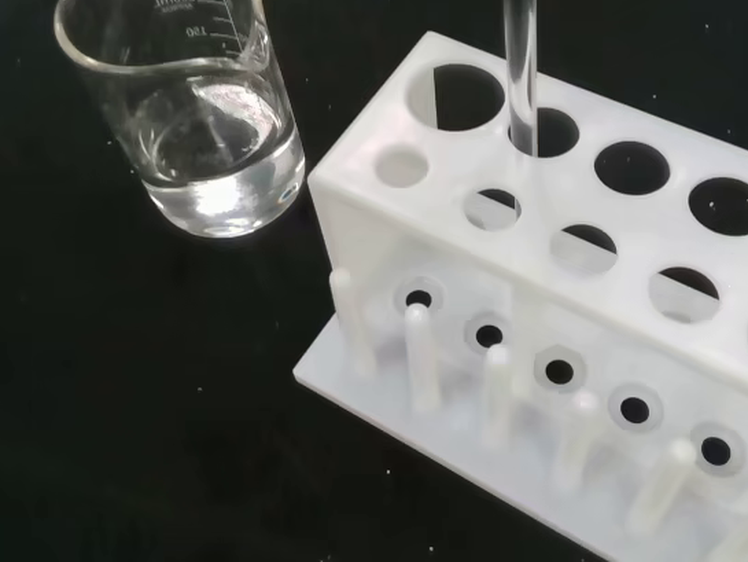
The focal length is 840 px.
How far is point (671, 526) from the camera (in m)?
0.266
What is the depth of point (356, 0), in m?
0.418
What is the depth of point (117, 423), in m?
0.301
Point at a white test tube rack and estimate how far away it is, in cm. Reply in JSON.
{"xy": [632, 315], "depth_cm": 21.5}
